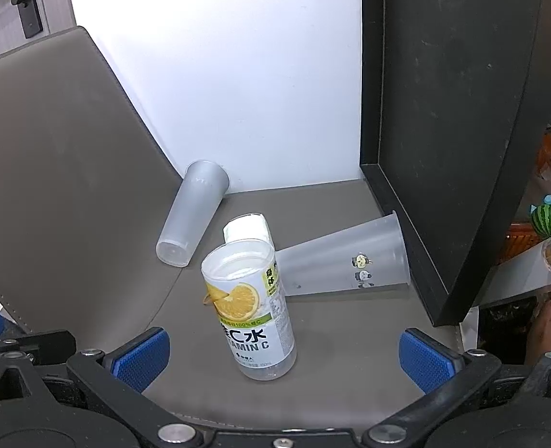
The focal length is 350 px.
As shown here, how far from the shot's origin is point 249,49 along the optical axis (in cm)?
52.3

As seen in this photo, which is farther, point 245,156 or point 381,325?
point 245,156

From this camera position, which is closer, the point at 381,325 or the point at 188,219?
the point at 381,325

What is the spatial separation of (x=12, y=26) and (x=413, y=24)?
2.430ft

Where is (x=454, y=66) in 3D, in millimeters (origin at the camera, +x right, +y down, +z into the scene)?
(184, -166, 313)

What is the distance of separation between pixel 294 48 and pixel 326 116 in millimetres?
127

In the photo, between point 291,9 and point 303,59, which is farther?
point 303,59

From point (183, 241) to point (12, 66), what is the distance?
14.33 inches

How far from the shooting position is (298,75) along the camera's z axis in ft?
1.78

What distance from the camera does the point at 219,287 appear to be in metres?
0.27

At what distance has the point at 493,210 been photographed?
0.815ft

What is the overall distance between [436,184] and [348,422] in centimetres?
28.6

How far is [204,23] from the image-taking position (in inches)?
19.77

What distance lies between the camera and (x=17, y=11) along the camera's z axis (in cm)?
48.2

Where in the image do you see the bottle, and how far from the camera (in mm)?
(251, 311), 282 mm

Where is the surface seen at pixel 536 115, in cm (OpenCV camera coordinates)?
(18.4, -8.0, 19.6)

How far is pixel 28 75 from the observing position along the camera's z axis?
377mm

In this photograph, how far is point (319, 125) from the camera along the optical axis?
0.59m

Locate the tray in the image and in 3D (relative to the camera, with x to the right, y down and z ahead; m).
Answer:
(456, 118), at (0.188, -0.113, 0.331)
